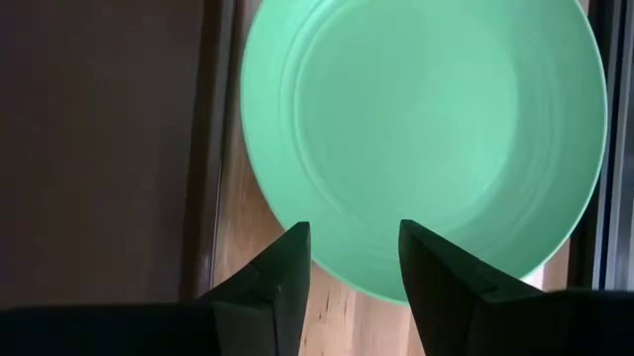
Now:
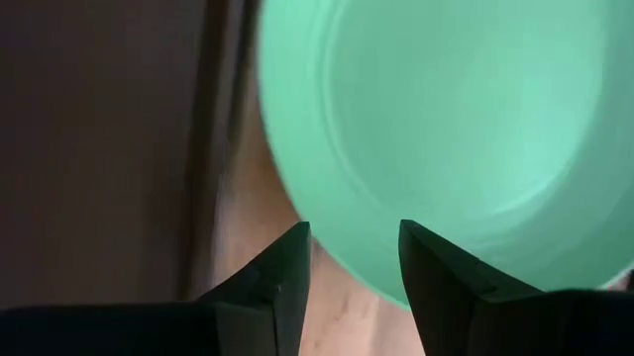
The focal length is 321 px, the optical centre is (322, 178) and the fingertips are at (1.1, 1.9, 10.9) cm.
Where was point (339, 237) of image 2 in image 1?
[319, 244]
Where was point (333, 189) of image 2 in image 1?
[309, 203]
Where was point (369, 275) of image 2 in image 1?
[349, 276]
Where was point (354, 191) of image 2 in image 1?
[327, 205]
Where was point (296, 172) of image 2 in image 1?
[278, 190]
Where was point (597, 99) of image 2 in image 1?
[517, 125]
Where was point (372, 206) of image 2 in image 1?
[344, 216]
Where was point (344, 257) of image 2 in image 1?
[324, 260]
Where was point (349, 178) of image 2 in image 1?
[322, 195]
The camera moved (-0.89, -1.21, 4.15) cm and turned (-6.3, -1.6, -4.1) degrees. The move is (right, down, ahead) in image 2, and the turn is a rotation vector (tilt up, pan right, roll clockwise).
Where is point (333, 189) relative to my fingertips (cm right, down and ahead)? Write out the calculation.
Match in image 1: (309, 203)
Lens distortion: small
With the camera's turn undone = (309, 203) rotated by (6.3, 1.6, 4.1) degrees = (318, 167)
Parallax in y = 167 - 189 = -22 px
Pixels from centre = 167 - 178 = -11 px
Depth = (focal length * move down - pixels from centre * move ahead) / parallax = (321 * (-1.21) - (-11) * 4.15) / (-22) = (-388.41 - (-45.65)) / (-22) = -342.76 / (-22) = 15.6 cm
Right of the camera = (x - centre x) * depth / focal length = (333 - 322) * 15.6 / 321 = 0.5 cm
Down from the camera = (y - centre y) * depth / focal length = (189 - 178) * 15.6 / 321 = 0.5 cm
From the fingertips = (right, down, depth) - fingertips = (0.5, 0.5, 15.6) - (1.1, 1.9, 10.9) = (-0.6, -1.4, 4.7) cm
Would closing now pinch that exact spot? no
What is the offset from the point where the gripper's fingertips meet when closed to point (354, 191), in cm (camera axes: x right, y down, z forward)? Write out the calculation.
Match in image 1: (327, 205)
Lens distortion: small
With the camera's turn undone = (327, 205) rotated by (6.3, 1.6, 4.1) degrees = (335, 170)
Parallax in y = 170 - 191 = -21 px
Pixels from centre = 170 - 178 = -8 px
Depth = (focal length * move down - pixels from centre * move ahead) / parallax = (321 * (-1.21) - (-8) * 4.15) / (-21) = (-388.41 - (-33.2)) / (-21) = -355.21 / (-21) = 16.9 cm
Right of the camera = (x - centre x) * depth / focal length = (354 - 322) * 16.9 / 321 = 1.7 cm
Down from the camera = (y - centre y) * depth / focal length = (191 - 178) * 16.9 / 321 = 0.7 cm
From the fingertips = (right, down, depth) - fingertips = (1.7, 0.7, 16.9) - (1.1, 1.9, 10.9) = (0.6, -1.2, 6.0) cm
Would closing now pinch that exact spot? no
